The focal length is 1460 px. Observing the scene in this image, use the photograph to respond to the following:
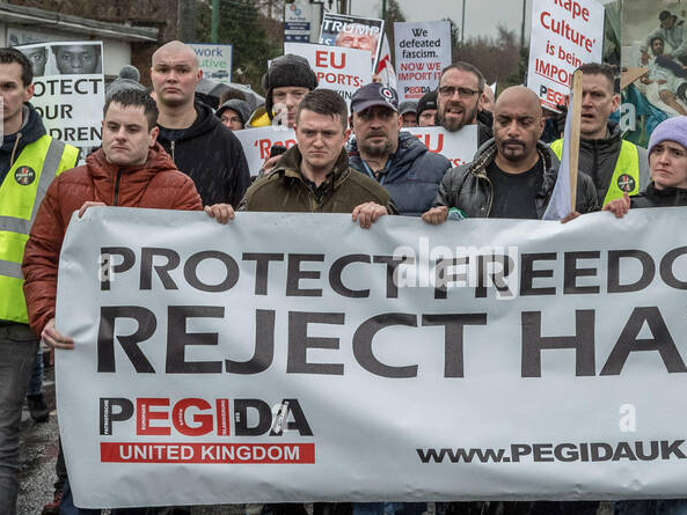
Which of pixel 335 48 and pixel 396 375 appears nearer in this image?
pixel 396 375

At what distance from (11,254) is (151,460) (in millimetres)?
1202

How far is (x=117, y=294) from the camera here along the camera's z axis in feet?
19.0

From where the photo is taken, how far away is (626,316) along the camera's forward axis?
5.68 m

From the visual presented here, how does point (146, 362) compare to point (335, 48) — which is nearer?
point (146, 362)

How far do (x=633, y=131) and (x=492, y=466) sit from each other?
23.7 feet

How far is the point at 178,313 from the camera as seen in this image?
19.0 ft

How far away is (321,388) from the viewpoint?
571 centimetres

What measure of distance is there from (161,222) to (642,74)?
23.8 ft

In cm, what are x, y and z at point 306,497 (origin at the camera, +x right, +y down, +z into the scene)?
(-14, 93, 566)

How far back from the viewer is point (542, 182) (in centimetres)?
627

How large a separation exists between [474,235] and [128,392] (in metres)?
1.50

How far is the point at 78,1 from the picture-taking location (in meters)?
49.2

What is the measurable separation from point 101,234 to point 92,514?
1.10 metres

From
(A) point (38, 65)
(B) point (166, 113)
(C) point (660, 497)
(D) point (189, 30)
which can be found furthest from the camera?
(D) point (189, 30)

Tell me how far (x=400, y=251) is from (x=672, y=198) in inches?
45.8

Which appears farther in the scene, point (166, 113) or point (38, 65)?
point (38, 65)

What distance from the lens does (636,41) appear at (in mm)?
12432

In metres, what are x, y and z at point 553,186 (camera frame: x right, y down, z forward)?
(0.90, -0.31, 6.25)

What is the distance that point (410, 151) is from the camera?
7.07m

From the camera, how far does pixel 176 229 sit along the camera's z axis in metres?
5.86

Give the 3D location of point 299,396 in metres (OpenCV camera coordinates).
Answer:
(-0.17, 0.54, 5.70)

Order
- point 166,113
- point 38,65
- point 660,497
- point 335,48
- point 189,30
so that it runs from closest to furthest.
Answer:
point 660,497
point 166,113
point 38,65
point 335,48
point 189,30
